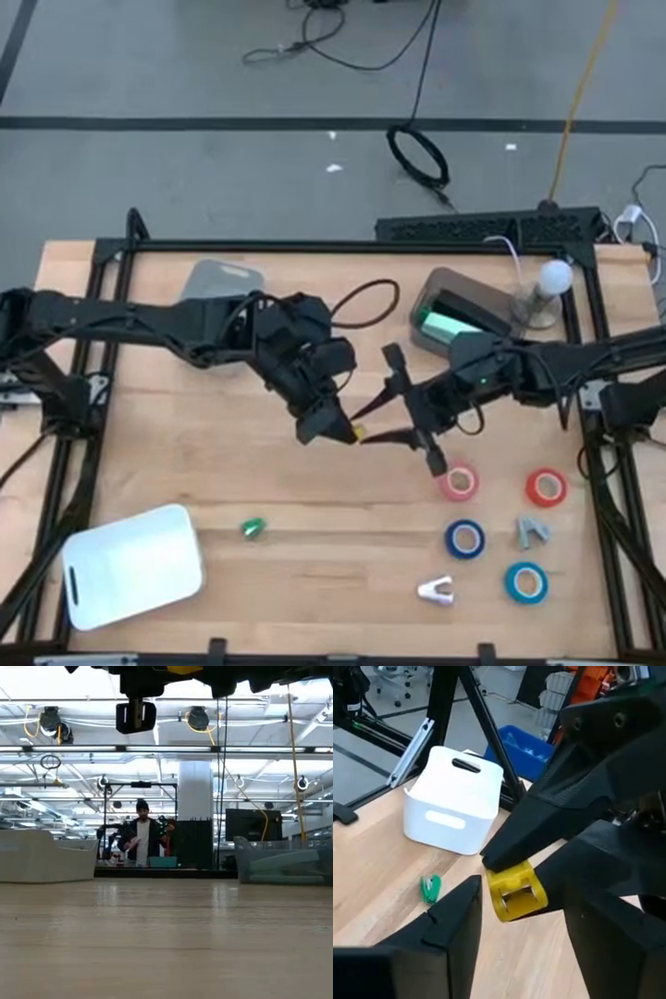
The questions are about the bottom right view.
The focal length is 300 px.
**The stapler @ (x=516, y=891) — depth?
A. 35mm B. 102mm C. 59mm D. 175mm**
B

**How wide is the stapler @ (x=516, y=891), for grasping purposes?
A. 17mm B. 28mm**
A

